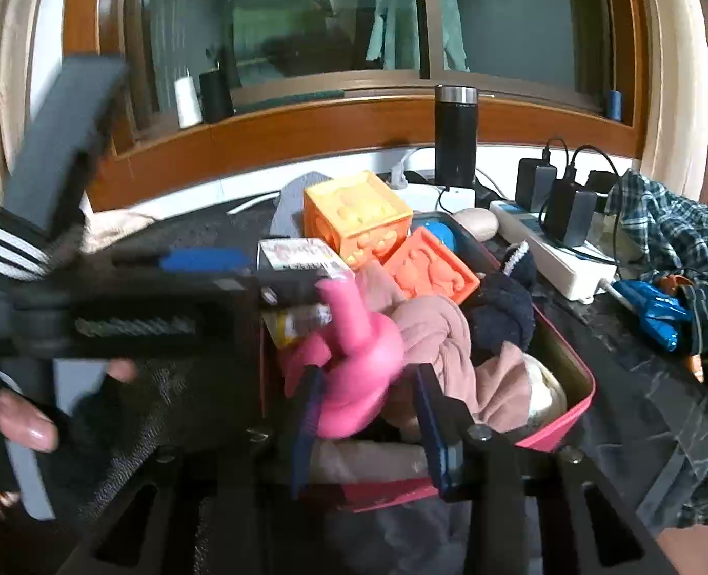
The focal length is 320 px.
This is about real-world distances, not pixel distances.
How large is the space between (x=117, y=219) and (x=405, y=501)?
699 mm

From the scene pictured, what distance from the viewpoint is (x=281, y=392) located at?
0.177 meters

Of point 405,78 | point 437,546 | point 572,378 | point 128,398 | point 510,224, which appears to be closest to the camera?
point 437,546

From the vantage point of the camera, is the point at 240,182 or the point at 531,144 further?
the point at 531,144

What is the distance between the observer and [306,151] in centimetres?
57.5

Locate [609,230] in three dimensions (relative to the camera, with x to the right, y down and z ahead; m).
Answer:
(0.443, -0.103, 0.410)

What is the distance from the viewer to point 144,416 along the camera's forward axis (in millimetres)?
197

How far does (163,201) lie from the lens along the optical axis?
558 millimetres

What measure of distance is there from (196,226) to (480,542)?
1.833 feet

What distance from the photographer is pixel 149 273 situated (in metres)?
0.087

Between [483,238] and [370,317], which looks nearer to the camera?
[370,317]

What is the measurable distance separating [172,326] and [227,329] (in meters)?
0.017

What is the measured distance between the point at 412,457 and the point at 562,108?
0.922 meters

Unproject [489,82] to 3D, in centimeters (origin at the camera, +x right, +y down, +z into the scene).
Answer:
(33.8, -52.6, 62.5)

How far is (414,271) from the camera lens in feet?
0.646

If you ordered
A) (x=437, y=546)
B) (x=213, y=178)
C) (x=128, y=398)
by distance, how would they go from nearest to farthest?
(x=437, y=546) → (x=128, y=398) → (x=213, y=178)

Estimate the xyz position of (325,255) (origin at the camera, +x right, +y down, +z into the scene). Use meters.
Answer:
(-0.017, -0.019, 0.185)

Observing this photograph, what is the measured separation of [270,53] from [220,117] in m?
0.332

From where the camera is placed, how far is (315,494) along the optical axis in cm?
11.6

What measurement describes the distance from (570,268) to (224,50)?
84.5 centimetres

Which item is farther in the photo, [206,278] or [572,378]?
[572,378]

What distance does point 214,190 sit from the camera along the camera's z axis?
0.578 meters

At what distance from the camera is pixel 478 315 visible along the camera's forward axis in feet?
0.526
